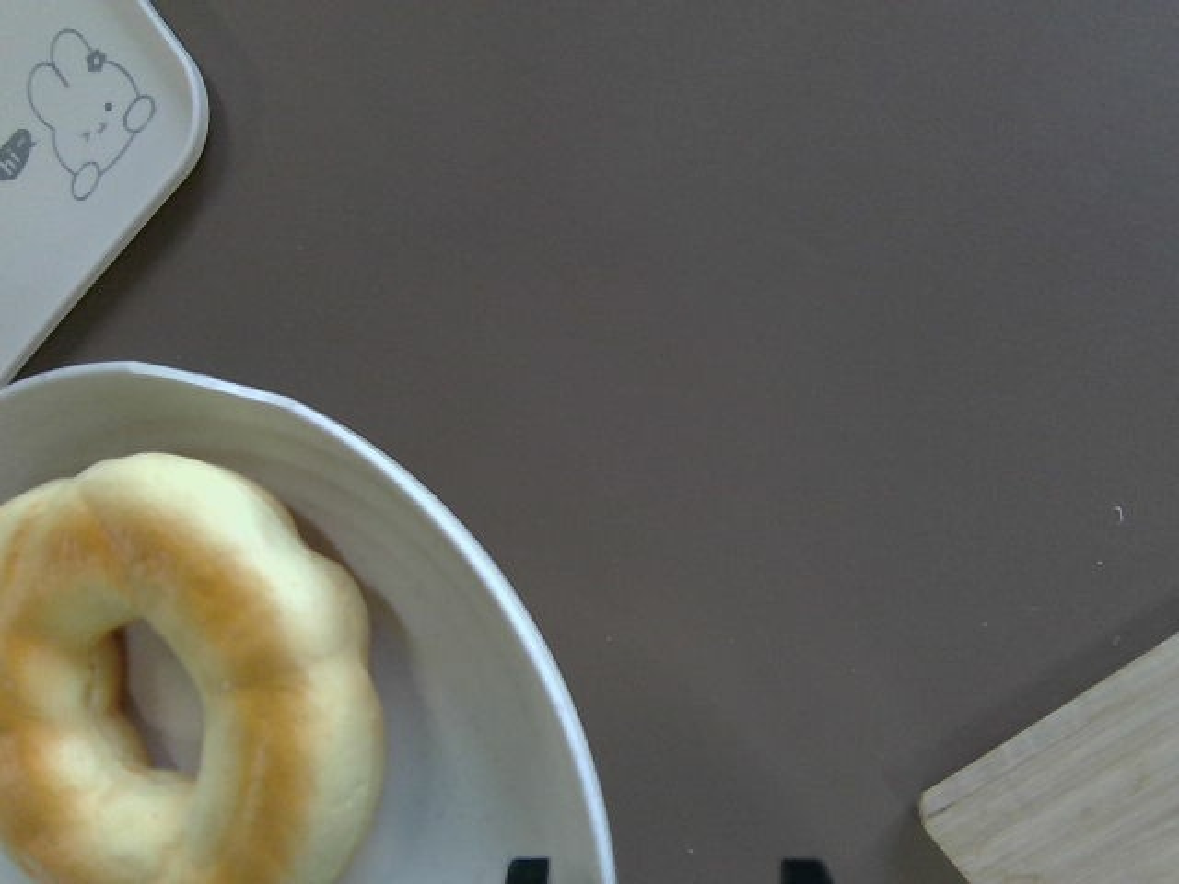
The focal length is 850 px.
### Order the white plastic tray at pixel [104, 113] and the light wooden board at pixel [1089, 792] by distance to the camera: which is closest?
the light wooden board

